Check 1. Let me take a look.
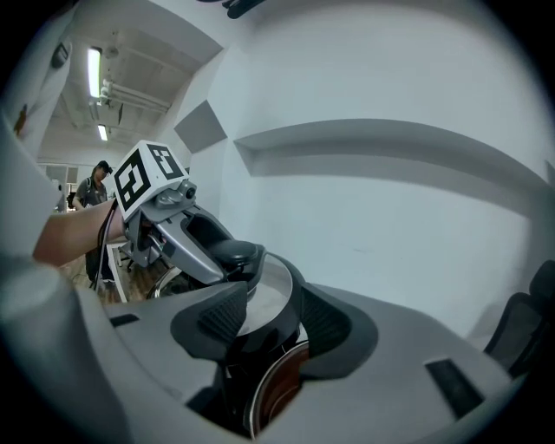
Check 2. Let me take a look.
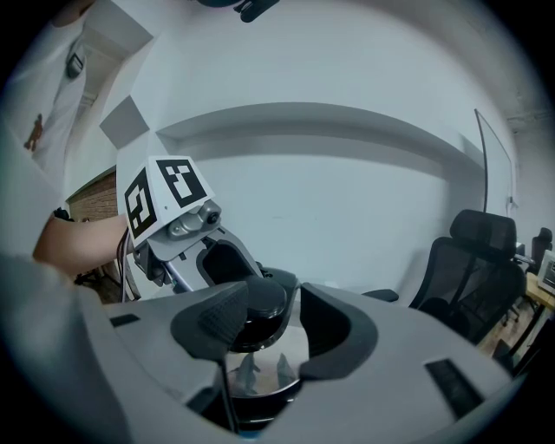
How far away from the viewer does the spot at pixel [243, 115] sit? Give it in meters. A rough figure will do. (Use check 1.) 0.51
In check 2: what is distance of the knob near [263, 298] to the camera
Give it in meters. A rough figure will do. 0.12
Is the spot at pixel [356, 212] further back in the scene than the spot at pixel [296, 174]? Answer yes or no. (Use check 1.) No.
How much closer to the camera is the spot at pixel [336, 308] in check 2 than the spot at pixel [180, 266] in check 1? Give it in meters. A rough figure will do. 0.06
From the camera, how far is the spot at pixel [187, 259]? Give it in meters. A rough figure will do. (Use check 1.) 0.12
